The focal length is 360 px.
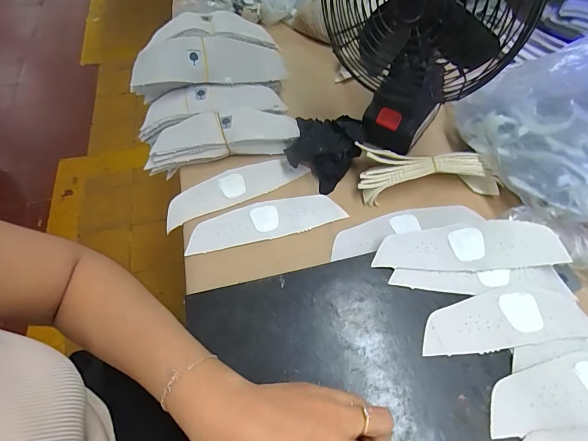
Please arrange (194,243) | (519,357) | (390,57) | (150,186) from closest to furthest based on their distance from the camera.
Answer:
(519,357) < (390,57) < (194,243) < (150,186)

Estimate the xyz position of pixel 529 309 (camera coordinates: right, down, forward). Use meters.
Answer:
(0.228, 0.086, 0.348)

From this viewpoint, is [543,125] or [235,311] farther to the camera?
[543,125]

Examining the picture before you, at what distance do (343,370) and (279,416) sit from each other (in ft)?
0.36

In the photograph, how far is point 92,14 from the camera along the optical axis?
2042mm

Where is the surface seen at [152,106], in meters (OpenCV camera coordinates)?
(-0.209, -0.168, 0.532)

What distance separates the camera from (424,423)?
309 millimetres

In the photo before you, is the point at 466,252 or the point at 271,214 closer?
the point at 466,252

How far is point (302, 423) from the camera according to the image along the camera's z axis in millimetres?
237

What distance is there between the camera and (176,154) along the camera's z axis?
47.9 cm

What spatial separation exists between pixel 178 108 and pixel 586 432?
0.56m

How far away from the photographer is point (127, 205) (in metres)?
1.49

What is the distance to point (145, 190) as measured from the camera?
1473 millimetres

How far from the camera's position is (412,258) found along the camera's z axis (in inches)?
15.35

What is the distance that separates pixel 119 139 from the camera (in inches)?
62.91

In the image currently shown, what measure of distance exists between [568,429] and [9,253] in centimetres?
45.4

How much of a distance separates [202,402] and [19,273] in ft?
0.53

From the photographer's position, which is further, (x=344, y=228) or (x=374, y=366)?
(x=344, y=228)

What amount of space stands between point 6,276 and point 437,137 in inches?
20.54

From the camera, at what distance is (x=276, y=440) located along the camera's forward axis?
0.23 m

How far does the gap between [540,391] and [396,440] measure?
131mm

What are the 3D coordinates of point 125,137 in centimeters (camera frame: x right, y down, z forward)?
(-74.4, -36.5, 158.3)

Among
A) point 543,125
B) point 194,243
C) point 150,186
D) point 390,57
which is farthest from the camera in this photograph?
point 150,186
